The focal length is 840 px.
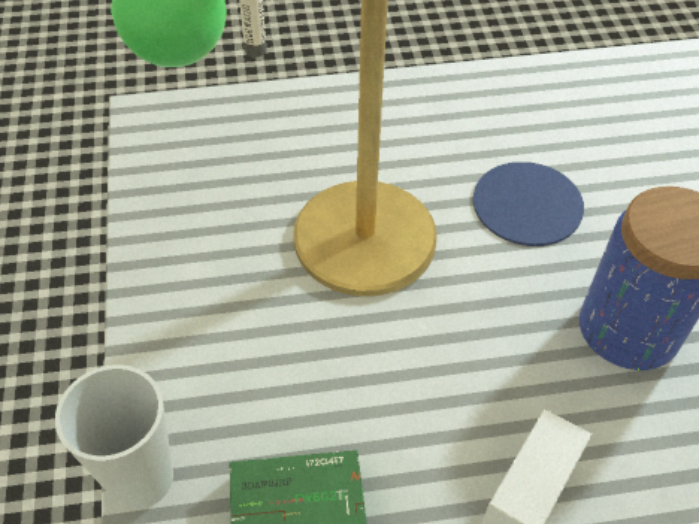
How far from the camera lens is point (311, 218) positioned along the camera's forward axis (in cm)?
75.3

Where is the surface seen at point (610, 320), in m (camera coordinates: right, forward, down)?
(0.200, 0.642, 0.045)

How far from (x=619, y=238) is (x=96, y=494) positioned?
3.807 ft

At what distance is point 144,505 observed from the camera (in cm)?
59.4

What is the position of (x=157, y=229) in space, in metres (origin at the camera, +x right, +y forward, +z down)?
(-0.175, 0.761, -0.030)

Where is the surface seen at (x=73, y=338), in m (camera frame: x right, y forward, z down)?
(-0.554, 1.671, 0.153)

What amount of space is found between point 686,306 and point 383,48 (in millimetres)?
282

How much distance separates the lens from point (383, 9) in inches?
21.88

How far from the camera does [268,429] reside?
64.0cm

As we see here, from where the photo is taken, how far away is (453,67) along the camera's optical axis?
90.4cm

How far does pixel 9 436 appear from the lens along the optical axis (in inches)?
60.52

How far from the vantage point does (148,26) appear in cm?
40.1

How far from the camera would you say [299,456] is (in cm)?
59.7

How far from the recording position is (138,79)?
215.5 centimetres

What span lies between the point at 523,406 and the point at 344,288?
17.7cm

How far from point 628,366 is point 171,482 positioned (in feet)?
1.20
